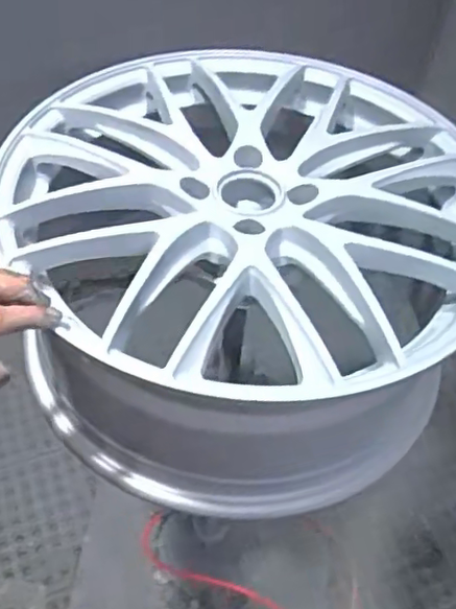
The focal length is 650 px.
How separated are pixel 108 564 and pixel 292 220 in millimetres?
980

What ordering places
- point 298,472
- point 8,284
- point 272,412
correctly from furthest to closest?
1. point 298,472
2. point 272,412
3. point 8,284

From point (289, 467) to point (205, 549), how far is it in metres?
0.800

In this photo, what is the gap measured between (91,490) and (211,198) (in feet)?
3.252

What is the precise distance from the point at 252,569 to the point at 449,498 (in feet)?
1.555

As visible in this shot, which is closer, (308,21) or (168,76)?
(168,76)

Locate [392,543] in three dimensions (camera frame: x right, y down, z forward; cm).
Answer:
(35.2, 51.2, 139.4)

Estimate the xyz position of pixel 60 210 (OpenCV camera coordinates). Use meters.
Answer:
(-0.149, -0.083, 0.569)

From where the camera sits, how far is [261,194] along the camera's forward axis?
635 mm

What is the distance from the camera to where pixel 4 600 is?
1.240 metres

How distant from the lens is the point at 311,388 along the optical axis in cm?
46.1

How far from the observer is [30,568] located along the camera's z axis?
4.209 ft

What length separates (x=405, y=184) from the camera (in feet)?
2.068

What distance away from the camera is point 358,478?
0.615m

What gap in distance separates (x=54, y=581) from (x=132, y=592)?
0.158m

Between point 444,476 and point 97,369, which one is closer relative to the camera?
point 97,369

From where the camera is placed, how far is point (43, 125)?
640 millimetres

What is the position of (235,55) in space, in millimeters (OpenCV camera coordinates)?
(8, -287, 756)

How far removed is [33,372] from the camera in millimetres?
635

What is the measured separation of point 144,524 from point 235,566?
203mm

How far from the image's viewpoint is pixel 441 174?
63.1cm

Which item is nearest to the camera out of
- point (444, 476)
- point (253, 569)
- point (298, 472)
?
point (298, 472)

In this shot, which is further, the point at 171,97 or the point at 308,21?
the point at 308,21
